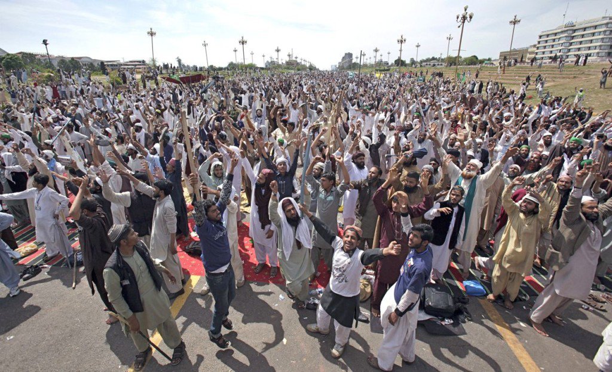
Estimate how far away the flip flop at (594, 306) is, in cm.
426.6
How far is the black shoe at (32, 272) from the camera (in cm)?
490.6
